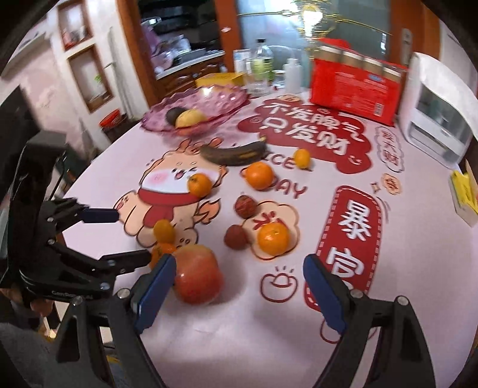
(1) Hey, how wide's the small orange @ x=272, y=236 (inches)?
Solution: 1.5 inches wide.
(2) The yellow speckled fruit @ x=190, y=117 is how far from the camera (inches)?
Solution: 13.7 inches, roughly.
